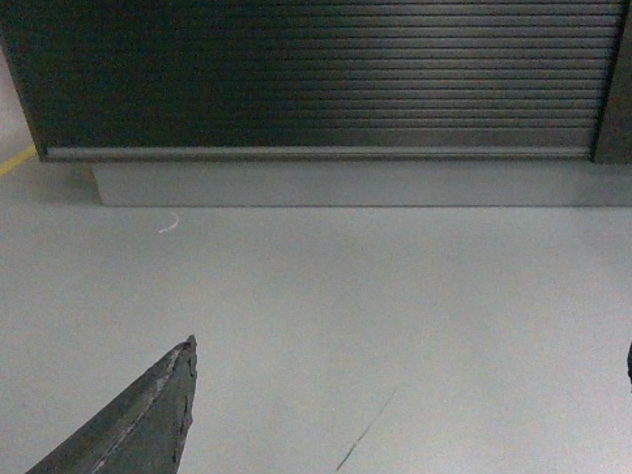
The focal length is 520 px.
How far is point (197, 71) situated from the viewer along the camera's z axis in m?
1.19

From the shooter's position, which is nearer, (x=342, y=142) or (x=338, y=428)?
(x=338, y=428)

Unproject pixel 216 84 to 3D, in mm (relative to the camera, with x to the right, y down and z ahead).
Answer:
(-222, -344, 1194)

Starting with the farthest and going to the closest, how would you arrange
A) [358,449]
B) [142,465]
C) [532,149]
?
[532,149]
[358,449]
[142,465]

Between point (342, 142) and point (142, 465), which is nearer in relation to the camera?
point (142, 465)

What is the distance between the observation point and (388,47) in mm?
1113

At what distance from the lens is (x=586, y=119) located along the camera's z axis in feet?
3.72

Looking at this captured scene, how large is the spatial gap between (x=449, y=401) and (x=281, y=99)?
2.451 feet

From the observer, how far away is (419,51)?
1108mm

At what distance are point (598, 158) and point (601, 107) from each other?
118 millimetres

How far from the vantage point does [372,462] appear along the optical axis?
28.65 inches

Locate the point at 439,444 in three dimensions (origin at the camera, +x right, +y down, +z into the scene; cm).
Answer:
(17.9, 30.2, 74.4)

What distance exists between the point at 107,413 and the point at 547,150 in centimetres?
125.5

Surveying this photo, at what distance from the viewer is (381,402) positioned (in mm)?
815

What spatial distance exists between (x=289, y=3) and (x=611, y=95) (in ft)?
2.37

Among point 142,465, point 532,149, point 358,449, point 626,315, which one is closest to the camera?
point 142,465

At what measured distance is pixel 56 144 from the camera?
131.7cm

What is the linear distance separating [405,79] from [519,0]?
0.28 metres

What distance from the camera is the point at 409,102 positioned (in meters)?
1.17

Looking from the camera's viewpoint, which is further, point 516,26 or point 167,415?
point 516,26

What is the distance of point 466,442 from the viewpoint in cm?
74.3

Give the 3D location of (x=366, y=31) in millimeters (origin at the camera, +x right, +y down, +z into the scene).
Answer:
(108, -435, 1102)

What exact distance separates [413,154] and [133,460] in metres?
1.19
